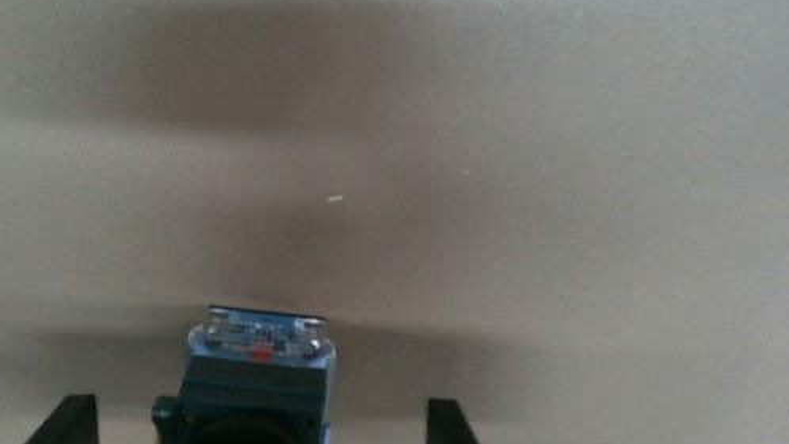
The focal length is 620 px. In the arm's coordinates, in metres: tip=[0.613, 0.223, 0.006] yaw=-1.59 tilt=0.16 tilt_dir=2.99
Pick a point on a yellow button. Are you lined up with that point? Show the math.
Yellow button: pixel (255, 405)
Spot straight below the gripper: (270, 394)
Error right in the image ≈ 0.000 m
Error up in the image ≈ 0.024 m
Image right, in the arm's axes = (cos(yaw), sin(yaw)) = (cos(-1.59), sin(-1.59)) = (-0.019, -1.000)
Image up, in the arm's axes = (-sin(yaw), cos(yaw)) = (1.000, -0.019)
Move = error right × image right + error up × image up = 0.000 × (-0.019, -1.000) + 0.024 × (1.000, -0.019) = (0.024, 0.000) m
New position = tip + move = (0.613, 0.223) + (0.024, 0.000) = (0.637, 0.223) m
Length of the move = √(0.024² + 0.000²) = 0.024 m
Lined up (within 0.02 m)? 0.024 ≥ 0.02, so no
